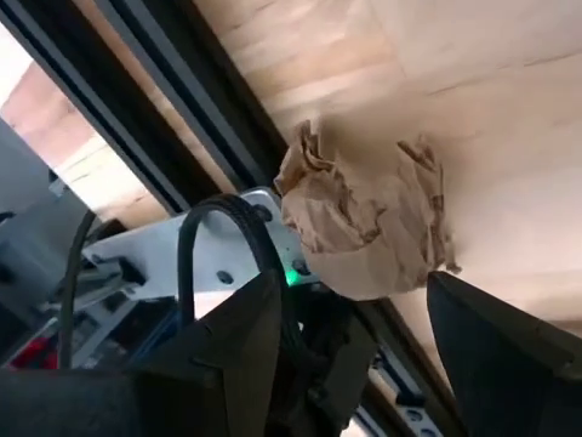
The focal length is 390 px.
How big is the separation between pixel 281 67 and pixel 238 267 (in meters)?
0.099

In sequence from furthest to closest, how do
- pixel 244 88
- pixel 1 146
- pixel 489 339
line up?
pixel 1 146 > pixel 244 88 > pixel 489 339

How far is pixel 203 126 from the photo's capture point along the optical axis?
0.159 meters

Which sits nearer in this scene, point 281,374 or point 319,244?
point 319,244

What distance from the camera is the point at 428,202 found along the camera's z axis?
12.3 cm

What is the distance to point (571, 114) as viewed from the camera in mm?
109

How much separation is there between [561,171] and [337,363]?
0.358 feet

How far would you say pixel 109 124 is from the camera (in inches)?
7.30

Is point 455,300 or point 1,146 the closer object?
point 455,300

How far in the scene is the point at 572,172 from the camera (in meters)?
0.119

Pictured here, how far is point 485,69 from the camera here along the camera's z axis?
0.113 m

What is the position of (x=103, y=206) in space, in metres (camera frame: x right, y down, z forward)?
(-0.126, -0.008, 0.275)

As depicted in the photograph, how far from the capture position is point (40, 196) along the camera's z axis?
211.8 cm

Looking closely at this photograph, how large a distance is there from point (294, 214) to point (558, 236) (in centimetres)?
9.7

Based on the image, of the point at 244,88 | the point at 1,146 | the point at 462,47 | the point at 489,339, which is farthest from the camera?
the point at 1,146

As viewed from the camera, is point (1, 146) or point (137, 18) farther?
point (1, 146)

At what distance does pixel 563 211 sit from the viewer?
12.8 cm

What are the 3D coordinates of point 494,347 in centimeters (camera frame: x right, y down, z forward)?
(3.7, 2.3, 6.8)

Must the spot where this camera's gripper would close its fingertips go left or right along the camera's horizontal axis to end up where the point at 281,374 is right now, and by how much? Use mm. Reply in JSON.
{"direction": "left", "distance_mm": 23}

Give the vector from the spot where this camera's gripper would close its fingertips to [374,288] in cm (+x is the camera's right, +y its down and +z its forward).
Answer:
(0.7, 0.2, 1.3)

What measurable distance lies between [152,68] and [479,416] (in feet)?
0.497

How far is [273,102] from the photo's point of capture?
157 millimetres

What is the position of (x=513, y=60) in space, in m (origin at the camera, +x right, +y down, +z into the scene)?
(0.064, -0.045, 0.108)

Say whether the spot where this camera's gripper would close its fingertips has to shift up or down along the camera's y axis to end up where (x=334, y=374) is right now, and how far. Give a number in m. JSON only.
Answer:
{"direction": "down", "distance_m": 0.043}

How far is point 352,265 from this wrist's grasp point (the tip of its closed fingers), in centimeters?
1.5

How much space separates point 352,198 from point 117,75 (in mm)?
121

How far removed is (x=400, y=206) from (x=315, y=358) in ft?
0.232
